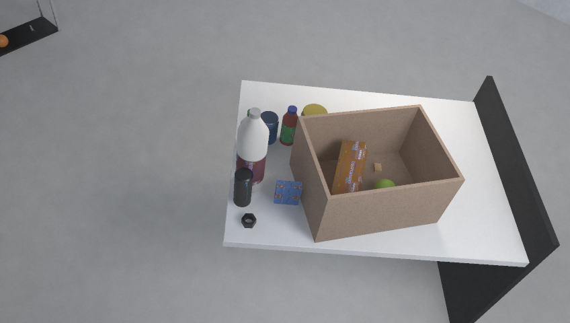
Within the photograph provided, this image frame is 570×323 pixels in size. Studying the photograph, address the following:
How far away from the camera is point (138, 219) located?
2057mm

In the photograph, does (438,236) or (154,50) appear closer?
(438,236)

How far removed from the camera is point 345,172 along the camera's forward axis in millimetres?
1408

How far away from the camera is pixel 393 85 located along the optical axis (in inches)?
111.08

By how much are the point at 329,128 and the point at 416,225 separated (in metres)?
0.398

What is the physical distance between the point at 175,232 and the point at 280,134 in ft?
2.447

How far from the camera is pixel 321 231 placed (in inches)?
52.66

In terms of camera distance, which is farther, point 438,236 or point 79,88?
point 79,88

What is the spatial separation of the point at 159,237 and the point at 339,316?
2.673ft

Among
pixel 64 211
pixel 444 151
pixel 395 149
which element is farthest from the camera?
pixel 64 211

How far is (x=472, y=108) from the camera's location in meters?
1.837

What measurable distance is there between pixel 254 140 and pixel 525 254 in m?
0.890

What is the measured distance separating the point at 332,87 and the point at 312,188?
4.994 ft

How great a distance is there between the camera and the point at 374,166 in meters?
1.567

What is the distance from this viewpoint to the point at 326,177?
153.5cm

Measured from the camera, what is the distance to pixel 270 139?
1574 mm

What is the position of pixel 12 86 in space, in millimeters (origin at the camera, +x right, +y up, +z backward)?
(-1420, 391, -2476)

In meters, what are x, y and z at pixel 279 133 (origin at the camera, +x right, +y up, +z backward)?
(-0.017, 0.096, -1.641)

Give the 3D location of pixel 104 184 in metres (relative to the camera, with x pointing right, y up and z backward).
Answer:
(-0.818, -0.105, -2.152)

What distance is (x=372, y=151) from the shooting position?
5.257 feet

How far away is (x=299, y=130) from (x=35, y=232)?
1.275 metres

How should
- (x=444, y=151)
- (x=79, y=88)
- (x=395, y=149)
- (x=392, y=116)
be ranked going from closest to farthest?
1. (x=444, y=151)
2. (x=392, y=116)
3. (x=395, y=149)
4. (x=79, y=88)
